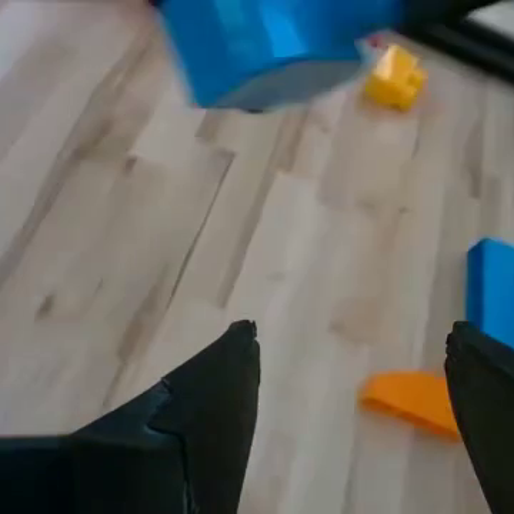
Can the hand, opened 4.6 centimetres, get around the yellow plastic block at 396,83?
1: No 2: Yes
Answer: 1: No
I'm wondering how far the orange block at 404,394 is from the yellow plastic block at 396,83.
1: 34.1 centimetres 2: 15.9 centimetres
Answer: 1: 34.1 centimetres
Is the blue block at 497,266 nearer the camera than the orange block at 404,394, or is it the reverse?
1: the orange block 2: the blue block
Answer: 1: the orange block
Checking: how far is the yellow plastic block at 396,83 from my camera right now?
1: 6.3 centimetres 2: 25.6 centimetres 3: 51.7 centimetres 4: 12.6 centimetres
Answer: 3: 51.7 centimetres
